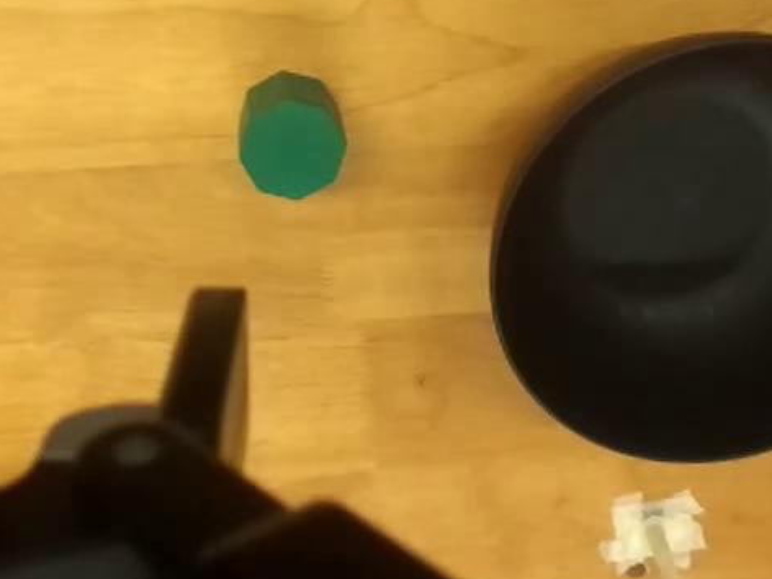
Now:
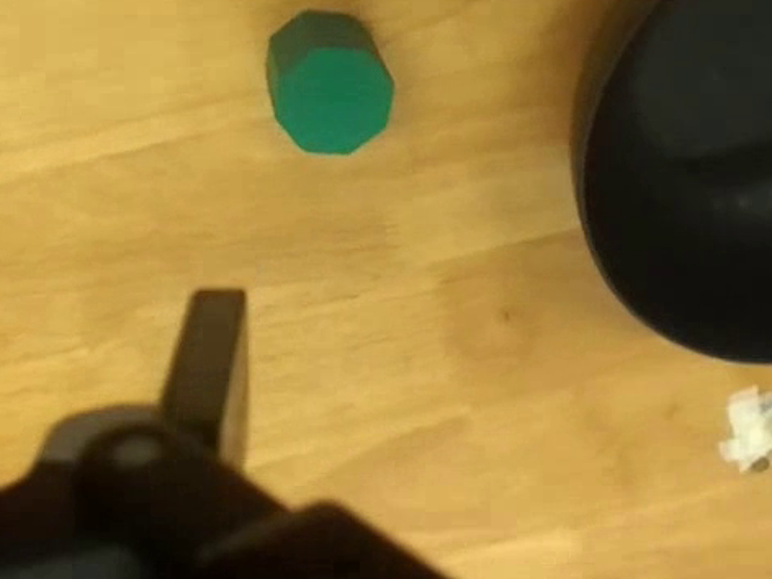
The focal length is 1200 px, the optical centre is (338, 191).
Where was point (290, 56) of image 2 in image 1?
[261, 105]
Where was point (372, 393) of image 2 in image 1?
[287, 432]
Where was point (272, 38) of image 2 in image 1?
[249, 90]
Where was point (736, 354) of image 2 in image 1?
[615, 441]
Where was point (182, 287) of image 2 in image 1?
[132, 300]
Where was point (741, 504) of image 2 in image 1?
out of view
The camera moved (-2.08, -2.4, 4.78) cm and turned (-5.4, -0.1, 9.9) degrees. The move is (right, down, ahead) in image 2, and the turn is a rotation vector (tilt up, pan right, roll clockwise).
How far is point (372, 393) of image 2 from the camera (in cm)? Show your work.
In image 1: (287, 432)
Lens distortion: small
With the camera's turn undone = (287, 432) rotated by (5.4, 0.1, -9.9) degrees = (322, 322)
Disparity in y = 322 - 393 = -71 px
Pixels from centre = 322 - 191 = 131 px
Depth = (focal length * move down - pixels from centre * move ahead) / disparity = (1200 * (-2.4) - 131 * 4.78) / (-71) = (-2880 - 626.18) / (-71) = -3506.18 / (-71) = 49.4 cm
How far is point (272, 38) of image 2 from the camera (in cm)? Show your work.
In image 1: (249, 90)
Lens distortion: small
With the camera's turn undone = (249, 90) rotated by (5.4, 0.1, -9.9) degrees = (224, -8)
Disparity in x = 224 - 272 = -48 px
Pixels from centre = 224 - 338 = -114 px
Depth = (focal length * move right - pixels from centre * move ahead) / disparity = (1200 * (-2.08) - (-114) * 4.78) / (-48) = (-2496 - (-544.92)) / (-48) = -1951.08 / (-48) = 40.6 cm
